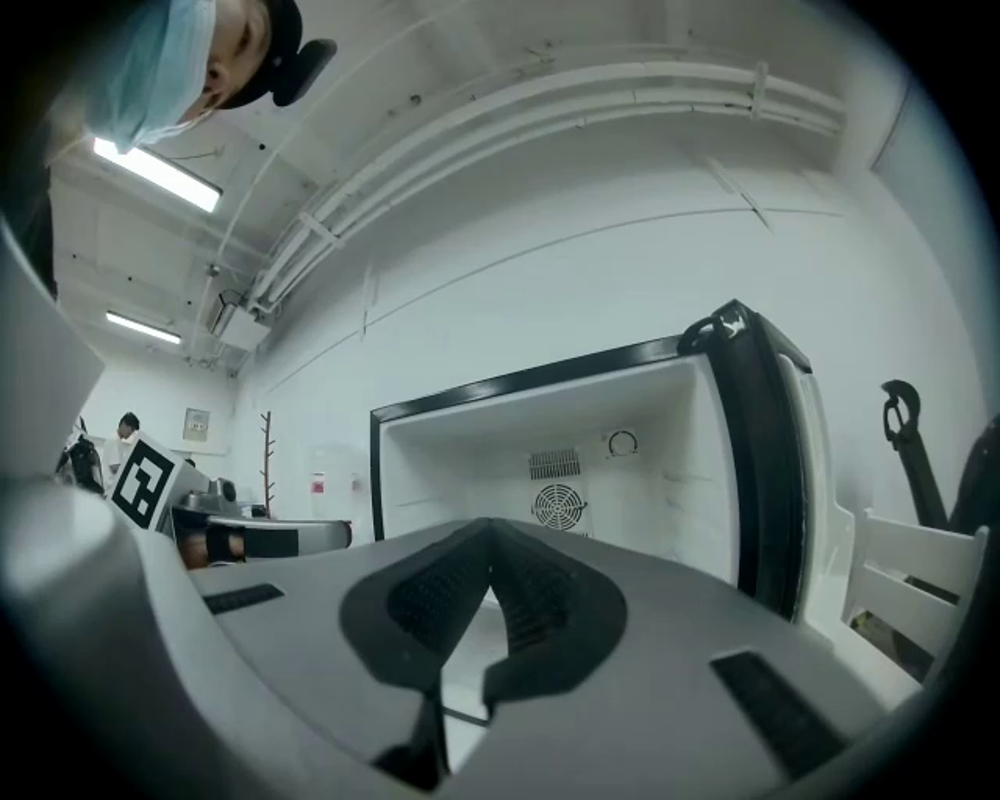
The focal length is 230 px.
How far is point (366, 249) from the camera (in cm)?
178.8
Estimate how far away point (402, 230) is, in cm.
161.7
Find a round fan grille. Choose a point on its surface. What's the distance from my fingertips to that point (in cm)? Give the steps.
Where the fingertips would meet: pixel (480, 513), depth ≈ 10.7 cm
Round fan grille: pixel (557, 507), depth ≈ 36.8 cm
Forward = object depth − fingertip depth = 36.8 − 10.7 = 26.1 cm
Right of the fingertips ≈ 11.1 cm
Down from the fingertips ≈ 12.1 cm
Distance = √(forward² + right² + down²) = √(26.1² + 11.1² + 12.1²) = 30.8 cm
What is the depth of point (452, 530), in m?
0.100
